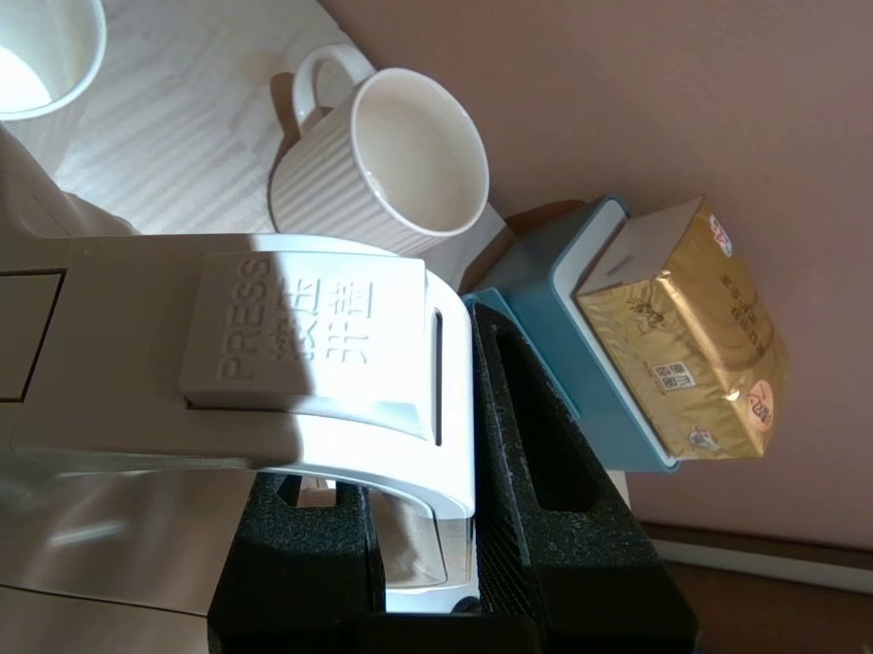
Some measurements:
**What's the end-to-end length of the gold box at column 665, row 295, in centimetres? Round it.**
Around 16 cm, longest side.

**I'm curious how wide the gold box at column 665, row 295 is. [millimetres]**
98 mm wide.

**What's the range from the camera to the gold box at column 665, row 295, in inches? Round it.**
Somewhere near 13 in.

